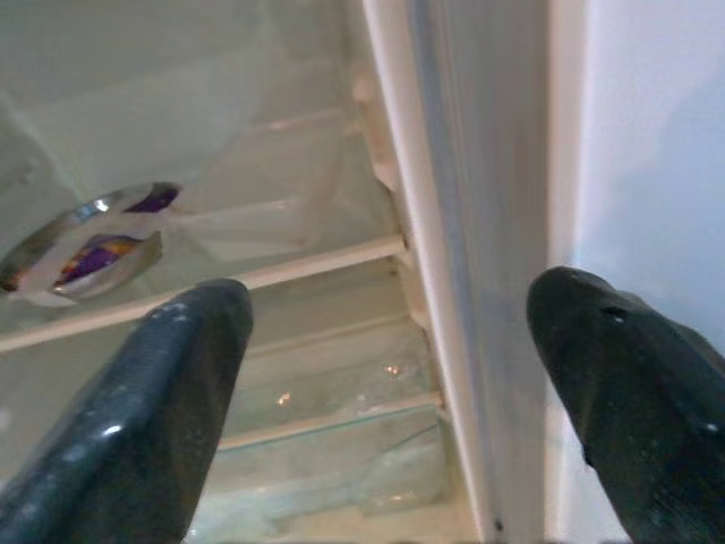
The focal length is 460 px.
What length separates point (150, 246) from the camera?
13.57 inches

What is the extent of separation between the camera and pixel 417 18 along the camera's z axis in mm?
132

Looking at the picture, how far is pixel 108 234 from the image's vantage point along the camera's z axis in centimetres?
35.7

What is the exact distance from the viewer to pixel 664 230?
0.095 m

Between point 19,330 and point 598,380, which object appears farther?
point 19,330

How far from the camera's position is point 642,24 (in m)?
0.090

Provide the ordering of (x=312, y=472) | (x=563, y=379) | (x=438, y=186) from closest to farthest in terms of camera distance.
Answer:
(x=563, y=379), (x=438, y=186), (x=312, y=472)

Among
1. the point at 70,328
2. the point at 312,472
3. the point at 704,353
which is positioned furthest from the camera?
the point at 312,472

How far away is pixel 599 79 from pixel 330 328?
49.0 centimetres

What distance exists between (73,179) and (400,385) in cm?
43.3

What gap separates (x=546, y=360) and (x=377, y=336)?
0.442m

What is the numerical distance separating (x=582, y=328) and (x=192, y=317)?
6.6 cm

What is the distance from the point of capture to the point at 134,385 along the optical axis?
0.198 feet

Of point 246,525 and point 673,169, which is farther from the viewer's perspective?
point 246,525

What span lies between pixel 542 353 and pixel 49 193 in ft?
1.866

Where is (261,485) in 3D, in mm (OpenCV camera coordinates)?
(-111, 227, 495)

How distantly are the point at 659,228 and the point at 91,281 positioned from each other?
347 mm

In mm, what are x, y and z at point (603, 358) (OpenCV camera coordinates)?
(39, 14, 76)

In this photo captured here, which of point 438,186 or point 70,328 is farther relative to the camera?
point 70,328

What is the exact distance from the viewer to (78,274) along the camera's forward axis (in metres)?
0.329

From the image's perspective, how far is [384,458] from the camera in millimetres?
468

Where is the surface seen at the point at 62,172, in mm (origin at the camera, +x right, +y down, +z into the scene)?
(-340, -112, 521)

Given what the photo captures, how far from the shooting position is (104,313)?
12.86 inches
